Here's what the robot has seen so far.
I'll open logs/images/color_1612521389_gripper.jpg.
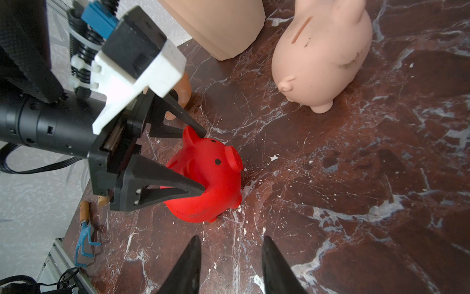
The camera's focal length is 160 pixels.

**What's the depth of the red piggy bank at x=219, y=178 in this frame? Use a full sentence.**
The distance from the camera to the red piggy bank at x=219, y=178 is 0.199 m.

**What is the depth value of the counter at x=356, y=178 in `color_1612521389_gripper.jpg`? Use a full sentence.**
Along the camera's viewing axis, the counter at x=356, y=178 in `color_1612521389_gripper.jpg` is 0.194 m out.

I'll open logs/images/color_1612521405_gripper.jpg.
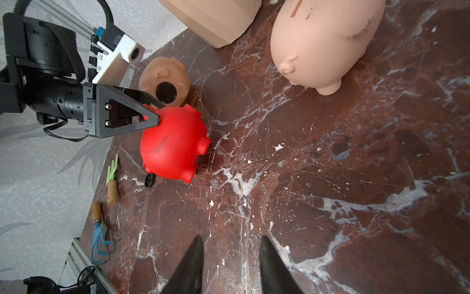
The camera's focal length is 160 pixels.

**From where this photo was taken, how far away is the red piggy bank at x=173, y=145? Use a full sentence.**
Looking through the camera, the red piggy bank at x=173, y=145 is about 0.242 m away.

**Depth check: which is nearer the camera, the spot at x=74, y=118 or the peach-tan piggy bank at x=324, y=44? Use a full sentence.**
Looking at the spot at x=74, y=118 and the peach-tan piggy bank at x=324, y=44, what sits nearer the lens is the peach-tan piggy bank at x=324, y=44.

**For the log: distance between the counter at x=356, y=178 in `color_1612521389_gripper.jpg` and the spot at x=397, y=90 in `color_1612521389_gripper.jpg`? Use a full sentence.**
From the counter at x=356, y=178 in `color_1612521389_gripper.jpg` to the spot at x=397, y=90 in `color_1612521389_gripper.jpg` it is 0.114 m.

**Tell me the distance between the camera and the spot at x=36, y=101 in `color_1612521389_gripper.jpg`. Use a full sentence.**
Along the camera's viewing axis, the spot at x=36, y=101 in `color_1612521389_gripper.jpg` is 0.138 m out.

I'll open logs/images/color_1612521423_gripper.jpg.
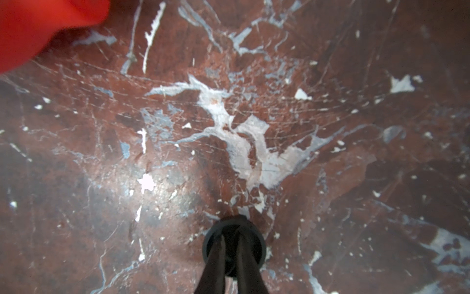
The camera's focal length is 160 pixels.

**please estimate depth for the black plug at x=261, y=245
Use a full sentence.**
The distance between the lens and the black plug at x=261, y=245 is 0.094 m.

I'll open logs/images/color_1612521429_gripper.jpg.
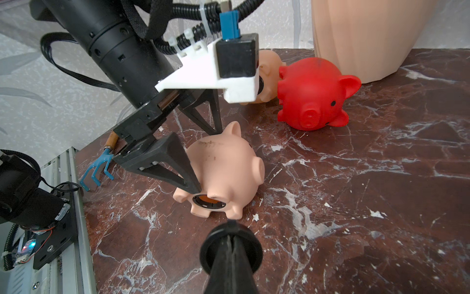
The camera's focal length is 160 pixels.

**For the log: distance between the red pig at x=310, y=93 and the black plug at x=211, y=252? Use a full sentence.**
A string stretched from the red pig at x=310, y=93 to the black plug at x=211, y=252 would measure 0.239 m.

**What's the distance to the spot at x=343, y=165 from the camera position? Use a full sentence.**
Judging by eye, the spot at x=343, y=165 is 0.245 m from the camera.

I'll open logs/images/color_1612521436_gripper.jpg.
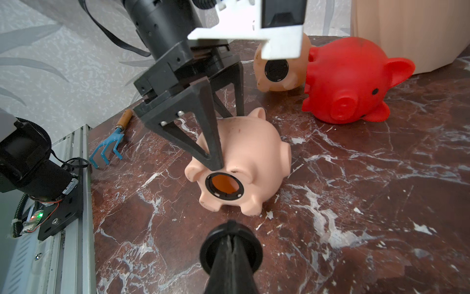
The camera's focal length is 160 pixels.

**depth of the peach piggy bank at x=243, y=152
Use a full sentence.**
The z-distance from the camera to the peach piggy bank at x=243, y=152 is 0.155 m.

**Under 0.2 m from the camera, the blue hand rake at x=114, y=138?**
no

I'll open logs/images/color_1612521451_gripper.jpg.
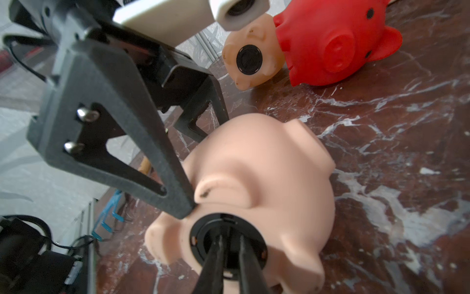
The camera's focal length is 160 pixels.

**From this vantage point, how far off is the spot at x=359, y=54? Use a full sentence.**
The distance from the camera to the spot at x=359, y=54 is 0.168 m.

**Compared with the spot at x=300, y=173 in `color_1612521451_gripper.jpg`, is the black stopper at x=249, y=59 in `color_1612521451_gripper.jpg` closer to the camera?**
no

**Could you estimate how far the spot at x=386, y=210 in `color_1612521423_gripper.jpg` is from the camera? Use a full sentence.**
The spot at x=386, y=210 in `color_1612521423_gripper.jpg` lies at roughly 0.095 m from the camera.

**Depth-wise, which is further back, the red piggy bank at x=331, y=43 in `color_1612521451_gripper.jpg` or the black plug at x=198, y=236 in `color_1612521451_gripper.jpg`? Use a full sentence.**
Seen from the camera, of the red piggy bank at x=331, y=43 in `color_1612521451_gripper.jpg` and the black plug at x=198, y=236 in `color_1612521451_gripper.jpg` the further one is the red piggy bank.

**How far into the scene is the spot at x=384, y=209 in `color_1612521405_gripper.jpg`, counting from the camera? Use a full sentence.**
Measured from the camera, the spot at x=384, y=209 in `color_1612521405_gripper.jpg` is 0.160 m away.

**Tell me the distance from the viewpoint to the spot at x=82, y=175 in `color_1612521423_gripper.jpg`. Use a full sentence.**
The spot at x=82, y=175 in `color_1612521423_gripper.jpg` has a depth from the camera of 0.095 m.

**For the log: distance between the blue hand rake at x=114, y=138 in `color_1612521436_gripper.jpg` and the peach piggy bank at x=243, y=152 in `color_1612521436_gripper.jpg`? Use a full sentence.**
The estimated distance from the peach piggy bank at x=243, y=152 in `color_1612521436_gripper.jpg` to the blue hand rake at x=114, y=138 in `color_1612521436_gripper.jpg` is 0.391 m.

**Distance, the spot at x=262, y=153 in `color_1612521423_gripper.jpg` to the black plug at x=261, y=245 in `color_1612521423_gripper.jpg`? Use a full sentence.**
As the crow flies, the spot at x=262, y=153 in `color_1612521423_gripper.jpg` to the black plug at x=261, y=245 in `color_1612521423_gripper.jpg` is 0.049 m.

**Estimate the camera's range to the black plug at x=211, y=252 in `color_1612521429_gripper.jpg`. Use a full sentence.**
The photo places the black plug at x=211, y=252 in `color_1612521429_gripper.jpg` at a depth of 0.092 m.

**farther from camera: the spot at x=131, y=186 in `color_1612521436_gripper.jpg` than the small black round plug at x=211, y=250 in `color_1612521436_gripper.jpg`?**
yes

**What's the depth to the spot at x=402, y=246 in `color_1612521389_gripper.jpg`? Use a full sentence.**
The spot at x=402, y=246 in `color_1612521389_gripper.jpg` lies at roughly 0.157 m from the camera.

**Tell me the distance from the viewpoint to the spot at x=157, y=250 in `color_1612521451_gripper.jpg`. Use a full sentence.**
The camera sees the spot at x=157, y=250 in `color_1612521451_gripper.jpg` at a depth of 0.095 m.

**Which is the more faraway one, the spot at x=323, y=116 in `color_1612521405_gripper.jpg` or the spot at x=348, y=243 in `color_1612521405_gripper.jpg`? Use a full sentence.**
Of the spot at x=323, y=116 in `color_1612521405_gripper.jpg` and the spot at x=348, y=243 in `color_1612521405_gripper.jpg`, the one farther from the camera is the spot at x=323, y=116 in `color_1612521405_gripper.jpg`.

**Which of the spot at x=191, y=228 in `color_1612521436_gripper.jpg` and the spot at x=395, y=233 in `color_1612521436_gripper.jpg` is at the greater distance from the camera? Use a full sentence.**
Out of the spot at x=191, y=228 in `color_1612521436_gripper.jpg` and the spot at x=395, y=233 in `color_1612521436_gripper.jpg`, the one further from the camera is the spot at x=191, y=228 in `color_1612521436_gripper.jpg`.

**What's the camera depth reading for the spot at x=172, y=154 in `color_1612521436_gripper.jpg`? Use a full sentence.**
From the lens, the spot at x=172, y=154 in `color_1612521436_gripper.jpg` is about 0.341 m away.

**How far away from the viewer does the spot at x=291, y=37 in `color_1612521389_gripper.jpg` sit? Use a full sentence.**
Judging by eye, the spot at x=291, y=37 in `color_1612521389_gripper.jpg` is 0.190 m from the camera.

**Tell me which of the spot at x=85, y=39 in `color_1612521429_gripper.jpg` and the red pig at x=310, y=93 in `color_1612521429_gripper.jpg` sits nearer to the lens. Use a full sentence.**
Between the spot at x=85, y=39 in `color_1612521429_gripper.jpg` and the red pig at x=310, y=93 in `color_1612521429_gripper.jpg`, the one that comes first in depth is the spot at x=85, y=39 in `color_1612521429_gripper.jpg`.

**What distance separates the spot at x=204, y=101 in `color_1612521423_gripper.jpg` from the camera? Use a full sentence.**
The estimated depth of the spot at x=204, y=101 in `color_1612521423_gripper.jpg` from the camera is 0.087 m.

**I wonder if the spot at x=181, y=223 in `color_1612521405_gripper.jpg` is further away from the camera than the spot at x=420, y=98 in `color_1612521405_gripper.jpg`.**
yes

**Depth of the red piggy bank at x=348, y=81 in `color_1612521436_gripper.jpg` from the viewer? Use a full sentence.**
The red piggy bank at x=348, y=81 in `color_1612521436_gripper.jpg` sits 0.206 m from the camera.

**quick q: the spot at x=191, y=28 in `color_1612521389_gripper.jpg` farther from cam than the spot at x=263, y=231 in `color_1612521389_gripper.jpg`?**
yes

